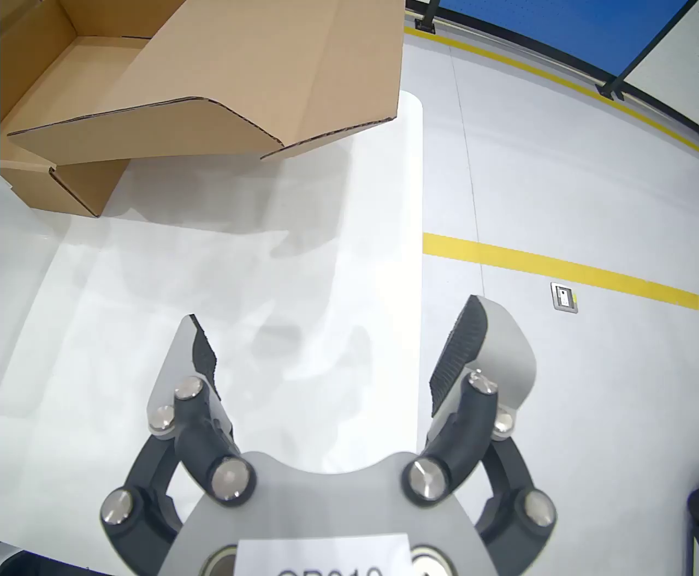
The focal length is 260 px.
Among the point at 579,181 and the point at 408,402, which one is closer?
the point at 408,402

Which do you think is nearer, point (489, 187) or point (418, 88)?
point (489, 187)

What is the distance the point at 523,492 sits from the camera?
0.065 m

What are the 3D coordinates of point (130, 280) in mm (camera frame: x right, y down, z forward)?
(-187, -1, 235)

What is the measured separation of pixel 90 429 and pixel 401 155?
0.404 metres

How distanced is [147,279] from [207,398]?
0.213 meters

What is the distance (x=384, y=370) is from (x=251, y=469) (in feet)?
0.626

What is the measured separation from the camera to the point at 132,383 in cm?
20.4

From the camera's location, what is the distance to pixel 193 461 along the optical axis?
64 mm

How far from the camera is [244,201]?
28.0 centimetres

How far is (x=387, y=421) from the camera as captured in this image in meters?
0.220

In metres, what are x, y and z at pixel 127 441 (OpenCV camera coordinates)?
(-0.156, 0.117, 0.189)

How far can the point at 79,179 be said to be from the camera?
0.230 m

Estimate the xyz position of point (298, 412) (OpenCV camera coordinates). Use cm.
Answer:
(-3.3, 10.6, 21.4)

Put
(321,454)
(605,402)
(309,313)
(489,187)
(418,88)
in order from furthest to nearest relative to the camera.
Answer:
(418,88), (489,187), (605,402), (309,313), (321,454)

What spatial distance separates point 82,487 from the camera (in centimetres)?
17.4

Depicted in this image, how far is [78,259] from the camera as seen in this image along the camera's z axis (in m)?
0.234

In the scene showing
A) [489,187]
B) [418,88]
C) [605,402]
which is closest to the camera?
[605,402]

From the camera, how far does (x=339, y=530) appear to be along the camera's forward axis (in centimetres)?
5.1

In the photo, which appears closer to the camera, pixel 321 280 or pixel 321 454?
pixel 321 454

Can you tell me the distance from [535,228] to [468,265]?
1.231ft

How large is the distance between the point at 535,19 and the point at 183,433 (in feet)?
8.138

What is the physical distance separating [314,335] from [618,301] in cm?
131.5
